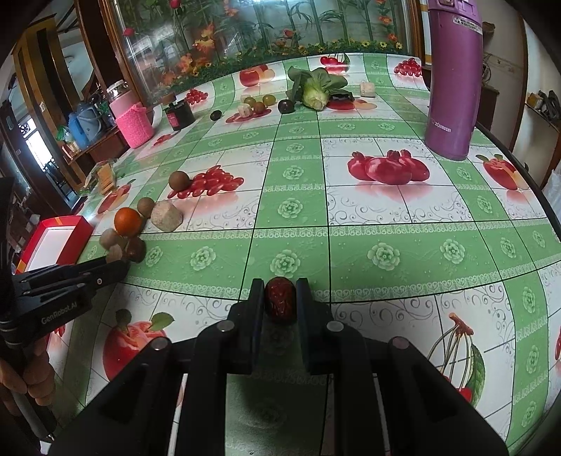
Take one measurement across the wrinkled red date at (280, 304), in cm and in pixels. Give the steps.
Physical span ≈ 2.7 cm
Endpoints: (280, 276), (281, 323)
Apparent span = √((281 − 280)² + (323 − 276)²) = 47 px
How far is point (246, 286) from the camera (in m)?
0.140
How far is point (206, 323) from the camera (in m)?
0.125
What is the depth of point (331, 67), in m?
0.390
